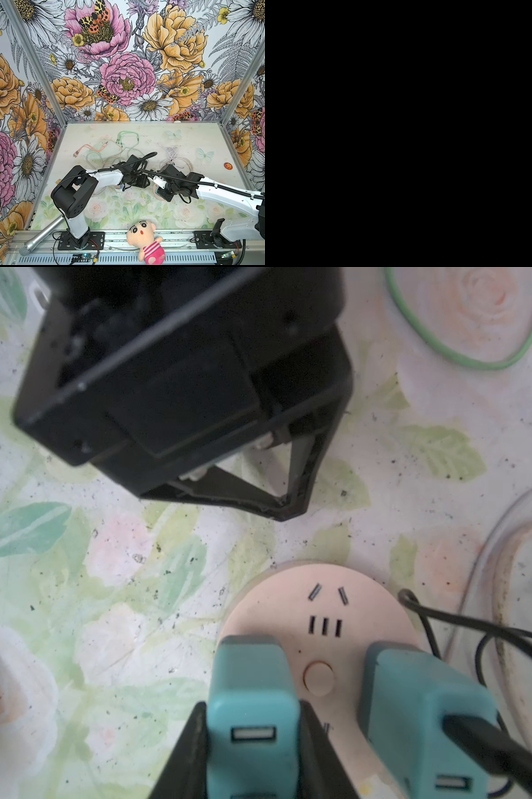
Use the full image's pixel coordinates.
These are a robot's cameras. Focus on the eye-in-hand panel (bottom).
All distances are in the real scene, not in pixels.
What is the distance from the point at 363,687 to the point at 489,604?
0.327 ft

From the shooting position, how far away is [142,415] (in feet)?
0.191

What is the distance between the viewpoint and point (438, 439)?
0.587 ft

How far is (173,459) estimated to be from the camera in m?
0.076

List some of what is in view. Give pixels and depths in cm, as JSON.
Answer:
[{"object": "plug", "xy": [251, 671], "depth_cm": 8.9}, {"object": "round pink socket", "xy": [324, 598], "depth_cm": 13.8}]

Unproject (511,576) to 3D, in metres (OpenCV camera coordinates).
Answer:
(0.141, 0.024, 0.177)

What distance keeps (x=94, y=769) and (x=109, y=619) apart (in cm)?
7.7

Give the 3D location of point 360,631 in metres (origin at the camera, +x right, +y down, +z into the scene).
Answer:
(0.043, 0.043, 0.138)

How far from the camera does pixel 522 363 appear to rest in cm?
18.6

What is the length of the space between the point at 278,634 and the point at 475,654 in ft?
0.404

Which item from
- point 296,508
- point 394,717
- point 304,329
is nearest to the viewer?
point 304,329

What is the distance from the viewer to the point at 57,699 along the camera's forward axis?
0.154 m

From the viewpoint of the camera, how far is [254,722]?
7.6 centimetres

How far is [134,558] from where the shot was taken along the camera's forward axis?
161 millimetres

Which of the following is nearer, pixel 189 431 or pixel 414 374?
pixel 189 431

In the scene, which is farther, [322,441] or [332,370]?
[322,441]

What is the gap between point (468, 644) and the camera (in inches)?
6.85
